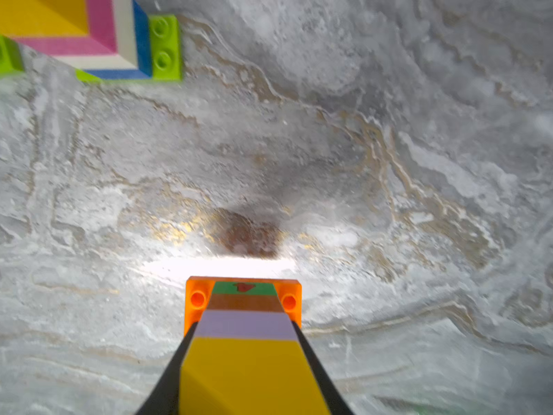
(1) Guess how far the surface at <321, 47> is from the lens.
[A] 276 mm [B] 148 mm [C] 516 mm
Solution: [B] 148 mm
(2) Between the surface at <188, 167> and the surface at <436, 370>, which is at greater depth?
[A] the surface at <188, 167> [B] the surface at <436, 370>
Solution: [B] the surface at <436, 370>
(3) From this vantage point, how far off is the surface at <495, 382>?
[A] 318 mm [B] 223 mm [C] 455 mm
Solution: [B] 223 mm
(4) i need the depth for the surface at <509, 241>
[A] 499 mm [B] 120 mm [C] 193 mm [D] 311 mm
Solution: [C] 193 mm
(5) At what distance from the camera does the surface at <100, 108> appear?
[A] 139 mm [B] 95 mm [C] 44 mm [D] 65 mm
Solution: [A] 139 mm
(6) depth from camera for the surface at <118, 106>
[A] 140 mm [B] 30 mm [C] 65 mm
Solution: [A] 140 mm
